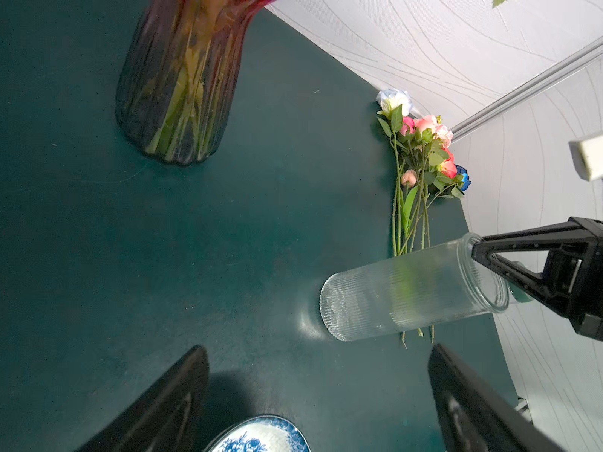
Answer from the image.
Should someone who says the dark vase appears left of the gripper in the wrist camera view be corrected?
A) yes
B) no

B

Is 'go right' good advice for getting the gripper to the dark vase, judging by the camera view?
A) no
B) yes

A

